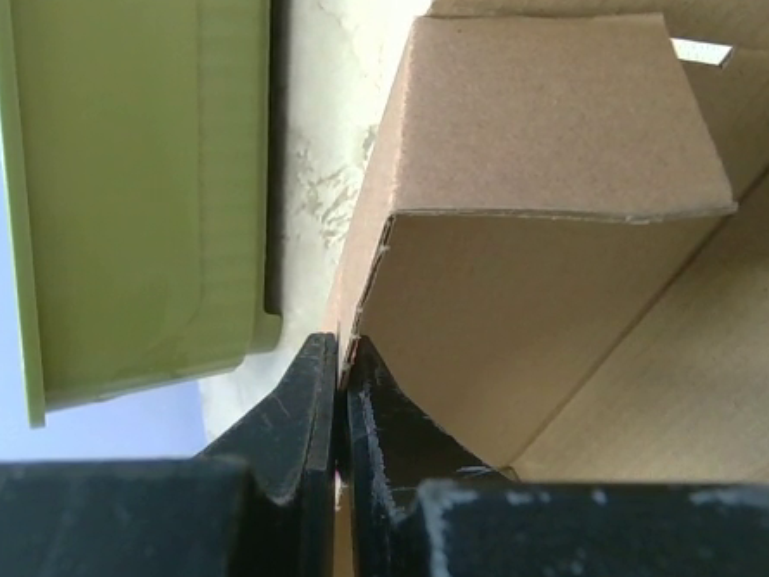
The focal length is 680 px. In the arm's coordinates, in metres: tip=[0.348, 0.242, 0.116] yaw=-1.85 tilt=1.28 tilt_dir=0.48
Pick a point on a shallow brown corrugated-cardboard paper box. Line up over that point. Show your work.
Shallow brown corrugated-cardboard paper box: pixel (552, 278)
Spot straight below the gripper: (651, 317)
Error right in the picture ~ 0.001 m
Error up in the picture ~ 0.013 m
Picture right, in the arm's axes = (cos(yaw), sin(yaw)) = (cos(-1.85), sin(-1.85)) = (-0.276, -0.961)
Picture up, in the arm's axes = (-sin(yaw), cos(yaw)) = (0.961, -0.276)
Move = error right * picture right + error up * picture up = 0.001 * (-0.276, -0.961) + 0.013 * (0.961, -0.276) = (0.012, -0.005) m
New position = tip + move = (0.348, 0.242) + (0.012, -0.005) = (0.360, 0.237) m
Distance to move = sqrt(0.012**2 + (-0.005)**2) = 0.013 m
Already lined up (within 0.02 m)? 0.013 < 0.02, so yes
